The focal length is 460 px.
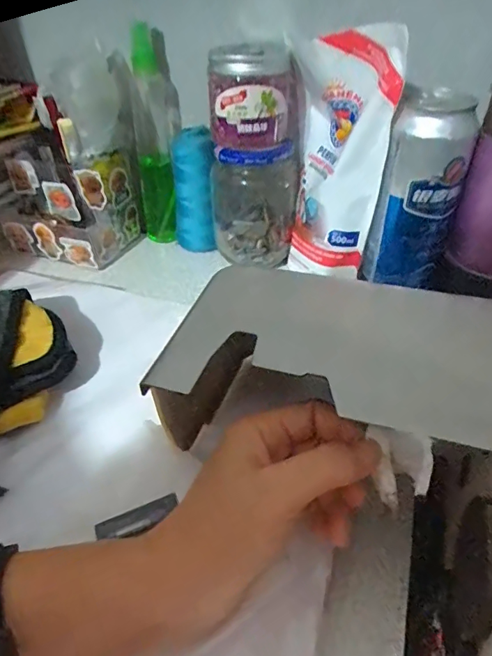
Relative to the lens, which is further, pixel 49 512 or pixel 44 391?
pixel 44 391

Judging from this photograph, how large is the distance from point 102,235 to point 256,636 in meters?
0.39

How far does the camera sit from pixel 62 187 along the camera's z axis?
18.16 inches

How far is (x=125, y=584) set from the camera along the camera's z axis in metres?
0.20

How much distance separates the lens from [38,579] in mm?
202

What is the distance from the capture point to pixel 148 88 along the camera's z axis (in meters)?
0.45

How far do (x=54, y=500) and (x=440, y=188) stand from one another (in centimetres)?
34.1

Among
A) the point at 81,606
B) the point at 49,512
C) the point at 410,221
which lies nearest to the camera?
the point at 81,606

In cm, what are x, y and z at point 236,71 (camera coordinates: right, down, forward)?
(-0.8, -20.7, 36.8)

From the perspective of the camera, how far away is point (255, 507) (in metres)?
0.21

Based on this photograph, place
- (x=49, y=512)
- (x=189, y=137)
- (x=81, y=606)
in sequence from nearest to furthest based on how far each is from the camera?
(x=81, y=606) < (x=49, y=512) < (x=189, y=137)

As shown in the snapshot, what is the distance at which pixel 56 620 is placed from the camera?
0.649 feet

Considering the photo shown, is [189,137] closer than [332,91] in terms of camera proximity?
No

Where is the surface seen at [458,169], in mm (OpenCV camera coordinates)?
(155, -116, 334)

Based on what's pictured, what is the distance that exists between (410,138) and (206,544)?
11.92 inches

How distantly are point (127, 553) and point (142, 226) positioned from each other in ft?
1.25

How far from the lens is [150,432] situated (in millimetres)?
303

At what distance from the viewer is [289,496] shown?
0.21 metres

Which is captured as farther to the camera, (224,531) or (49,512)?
(49,512)

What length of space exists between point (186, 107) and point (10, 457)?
37.3 cm

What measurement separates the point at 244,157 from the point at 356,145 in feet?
0.33

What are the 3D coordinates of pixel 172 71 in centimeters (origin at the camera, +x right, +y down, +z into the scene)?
(-7.4, -25.7, 45.8)

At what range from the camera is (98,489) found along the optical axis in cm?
28.6
